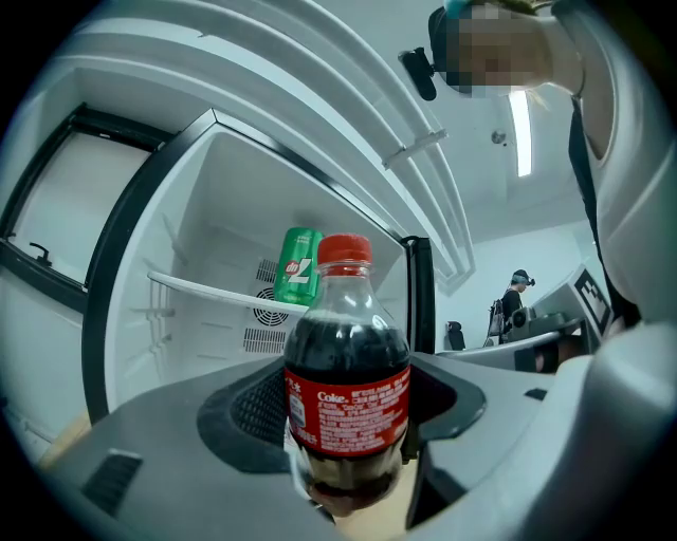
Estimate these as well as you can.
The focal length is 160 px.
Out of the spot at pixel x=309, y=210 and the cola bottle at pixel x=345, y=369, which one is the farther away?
It's the spot at pixel x=309, y=210.

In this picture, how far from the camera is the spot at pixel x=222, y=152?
Close to 127 mm.

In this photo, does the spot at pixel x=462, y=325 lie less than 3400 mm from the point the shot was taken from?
Yes.

